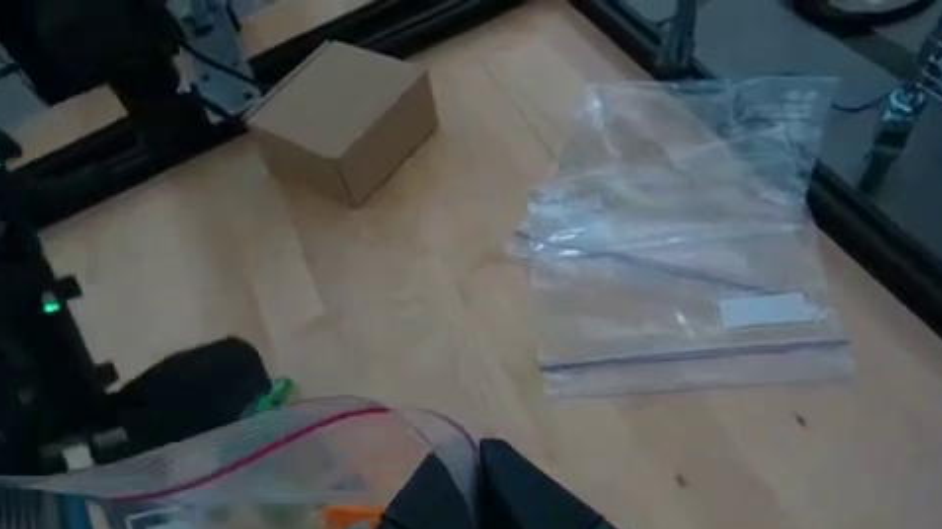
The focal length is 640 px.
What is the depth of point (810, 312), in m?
0.363
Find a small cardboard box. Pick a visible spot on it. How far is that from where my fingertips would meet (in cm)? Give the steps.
Where the fingertips would meet: pixel (469, 466), depth ≈ 10.9 cm
Small cardboard box: pixel (344, 119), depth ≈ 46.7 cm
Forward = object depth - fingertip depth = 46.7 - 10.9 = 35.8 cm
Right of the fingertips ≈ -5.6 cm
Down from the fingertips ≈ -19.2 cm
Distance = √(forward² + right² + down²) = √(35.8² + (-5.6)² + (-19.2)²) = 41.0 cm
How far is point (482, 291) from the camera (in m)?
0.425
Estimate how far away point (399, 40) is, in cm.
57.1
